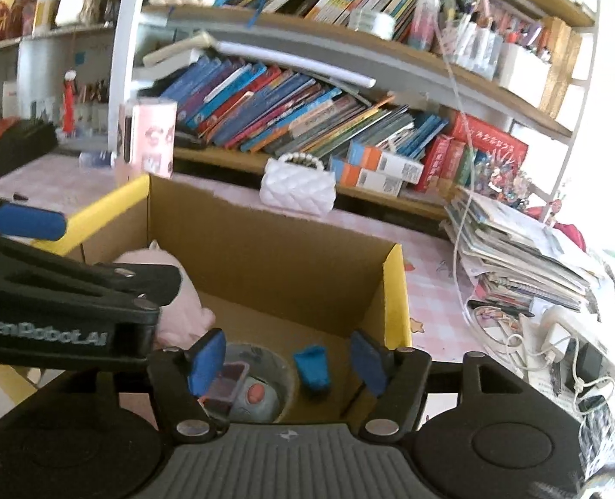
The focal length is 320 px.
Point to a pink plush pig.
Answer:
(178, 299)

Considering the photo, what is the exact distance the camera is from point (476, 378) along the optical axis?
7.2cm

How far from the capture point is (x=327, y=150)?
0.627 meters

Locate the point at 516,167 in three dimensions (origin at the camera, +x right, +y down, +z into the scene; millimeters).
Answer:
(471, -186, 594)

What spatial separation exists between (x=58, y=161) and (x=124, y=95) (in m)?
0.214

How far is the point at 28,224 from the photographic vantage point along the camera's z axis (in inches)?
4.73

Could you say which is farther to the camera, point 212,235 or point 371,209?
point 371,209

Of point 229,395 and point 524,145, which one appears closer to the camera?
point 229,395

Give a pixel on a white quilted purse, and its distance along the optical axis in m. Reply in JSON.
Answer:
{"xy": [298, 186], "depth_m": 0.519}

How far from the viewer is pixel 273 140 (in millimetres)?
632

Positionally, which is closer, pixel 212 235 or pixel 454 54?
pixel 212 235

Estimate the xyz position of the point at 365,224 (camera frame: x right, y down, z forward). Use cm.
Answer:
(10.2, -4.4, 56.5)

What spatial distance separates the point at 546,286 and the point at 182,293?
1.705 ft

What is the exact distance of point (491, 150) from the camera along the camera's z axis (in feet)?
2.027

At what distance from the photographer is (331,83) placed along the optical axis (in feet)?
1.844

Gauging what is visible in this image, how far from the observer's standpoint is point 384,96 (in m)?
0.591

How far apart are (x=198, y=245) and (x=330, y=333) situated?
15.4cm

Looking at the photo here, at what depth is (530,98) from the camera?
0.463 meters

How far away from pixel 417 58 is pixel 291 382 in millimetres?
539
